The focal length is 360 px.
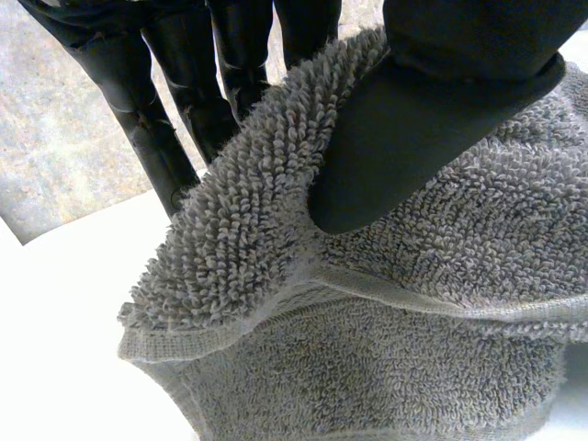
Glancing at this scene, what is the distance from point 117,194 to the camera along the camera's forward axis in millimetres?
674

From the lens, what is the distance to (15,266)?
0.535 meters

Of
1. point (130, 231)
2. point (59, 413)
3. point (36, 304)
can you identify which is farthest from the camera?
point (130, 231)

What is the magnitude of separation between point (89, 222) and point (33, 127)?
182 millimetres

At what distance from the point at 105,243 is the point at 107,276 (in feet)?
0.314

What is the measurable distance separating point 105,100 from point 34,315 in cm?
37.8

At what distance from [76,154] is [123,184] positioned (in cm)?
9.0

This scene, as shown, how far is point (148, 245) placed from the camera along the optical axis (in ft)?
1.665

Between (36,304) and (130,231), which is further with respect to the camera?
(130,231)

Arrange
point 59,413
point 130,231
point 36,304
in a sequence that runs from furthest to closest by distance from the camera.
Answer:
point 130,231 → point 36,304 → point 59,413

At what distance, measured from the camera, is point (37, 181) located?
63.0 centimetres

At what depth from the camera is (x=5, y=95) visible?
575mm

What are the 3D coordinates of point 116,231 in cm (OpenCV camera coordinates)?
(-28.2, 1.3, 56.7)

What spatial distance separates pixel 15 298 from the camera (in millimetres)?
456

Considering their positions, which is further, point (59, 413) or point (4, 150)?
point (4, 150)

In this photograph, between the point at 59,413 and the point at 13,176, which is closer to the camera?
the point at 59,413

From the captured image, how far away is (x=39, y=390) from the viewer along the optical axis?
32.5 centimetres

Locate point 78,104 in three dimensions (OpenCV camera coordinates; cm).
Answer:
(-36.8, -20.3, 60.8)

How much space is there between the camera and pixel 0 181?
61.5cm

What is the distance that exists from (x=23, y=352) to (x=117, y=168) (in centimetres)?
37.7

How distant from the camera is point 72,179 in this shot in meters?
0.645

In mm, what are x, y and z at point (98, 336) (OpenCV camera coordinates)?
(-203, 117, 370)

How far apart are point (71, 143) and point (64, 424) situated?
493 millimetres
